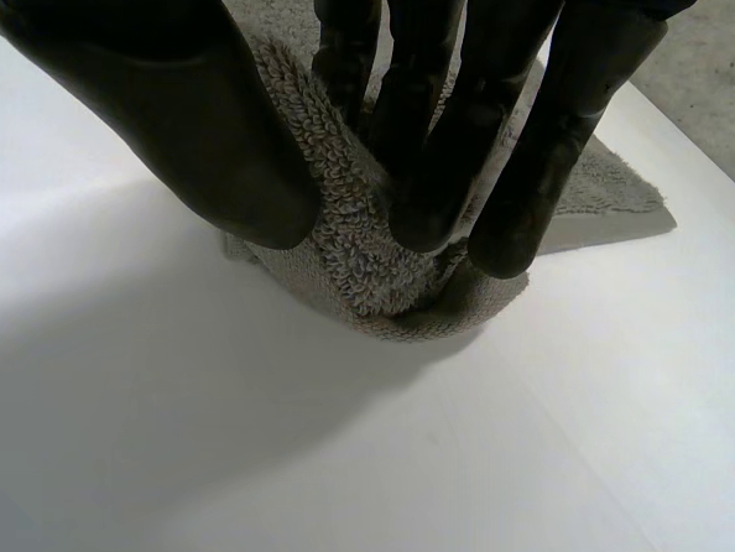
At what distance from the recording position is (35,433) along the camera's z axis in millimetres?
94

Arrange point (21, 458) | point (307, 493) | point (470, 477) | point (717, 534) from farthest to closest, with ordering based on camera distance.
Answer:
point (717, 534)
point (470, 477)
point (307, 493)
point (21, 458)

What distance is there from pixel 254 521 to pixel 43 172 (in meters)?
0.103

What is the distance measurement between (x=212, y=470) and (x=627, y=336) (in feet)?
0.592

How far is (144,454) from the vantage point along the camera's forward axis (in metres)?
0.100

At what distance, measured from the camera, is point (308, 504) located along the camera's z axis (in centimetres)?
11.0

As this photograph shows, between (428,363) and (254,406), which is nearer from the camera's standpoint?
(254,406)

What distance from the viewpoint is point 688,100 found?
55.3 cm

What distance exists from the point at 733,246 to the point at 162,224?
403mm

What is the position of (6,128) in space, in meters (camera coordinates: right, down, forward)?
(-0.098, -0.040, 0.128)

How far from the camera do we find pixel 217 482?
104mm

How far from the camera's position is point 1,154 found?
0.123 meters

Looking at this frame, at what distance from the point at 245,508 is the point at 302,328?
47mm

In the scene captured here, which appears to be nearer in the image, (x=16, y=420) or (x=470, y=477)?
(x=16, y=420)

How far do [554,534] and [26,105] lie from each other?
0.191 meters

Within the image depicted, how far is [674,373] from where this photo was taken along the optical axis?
0.213m

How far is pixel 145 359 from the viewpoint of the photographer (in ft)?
0.364

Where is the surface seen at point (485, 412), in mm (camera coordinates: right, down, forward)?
(36, 41, 148)

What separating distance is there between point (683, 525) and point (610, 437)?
0.034 m

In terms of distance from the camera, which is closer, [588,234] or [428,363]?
[428,363]

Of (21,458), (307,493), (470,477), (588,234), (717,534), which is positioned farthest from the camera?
(588,234)

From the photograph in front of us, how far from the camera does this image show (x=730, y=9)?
1.671ft

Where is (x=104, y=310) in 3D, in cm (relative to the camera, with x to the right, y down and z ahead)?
(-6.2, 0.8, 11.3)
